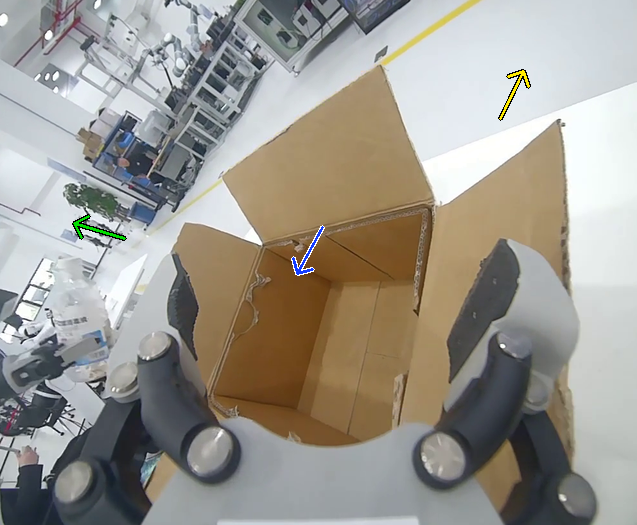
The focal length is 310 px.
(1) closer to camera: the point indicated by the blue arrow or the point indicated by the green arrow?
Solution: point indicated by the blue arrow
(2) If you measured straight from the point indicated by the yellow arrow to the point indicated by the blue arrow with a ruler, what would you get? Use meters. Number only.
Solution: 1.35
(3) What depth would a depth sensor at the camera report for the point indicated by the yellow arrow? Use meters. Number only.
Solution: 1.14
